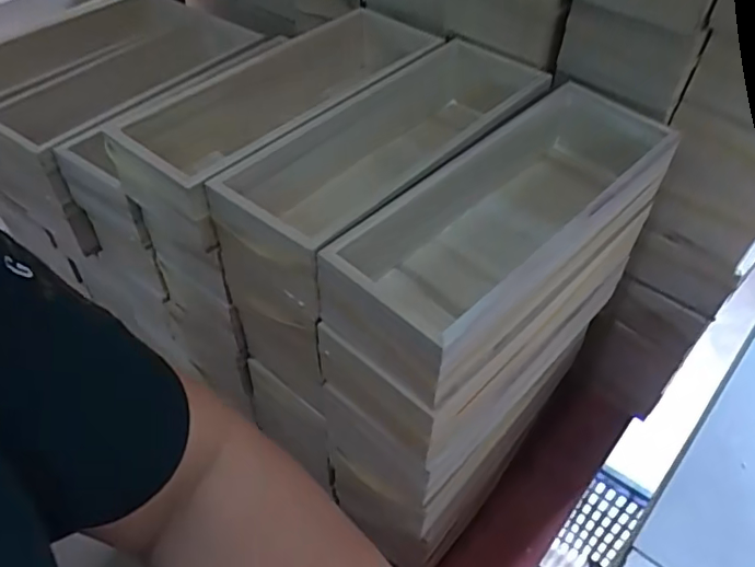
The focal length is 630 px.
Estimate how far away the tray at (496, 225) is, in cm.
45.3
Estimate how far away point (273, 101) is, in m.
0.50
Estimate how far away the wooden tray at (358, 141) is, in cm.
50.0
